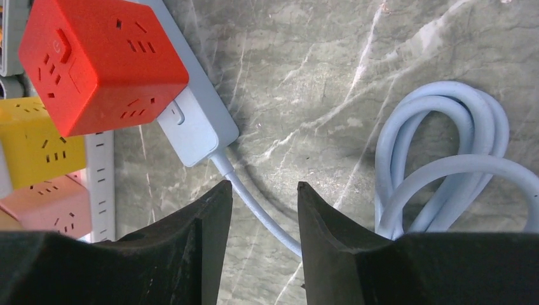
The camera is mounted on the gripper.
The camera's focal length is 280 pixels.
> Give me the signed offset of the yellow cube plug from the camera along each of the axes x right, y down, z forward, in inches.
(-7.7, 0.1, 9.1)
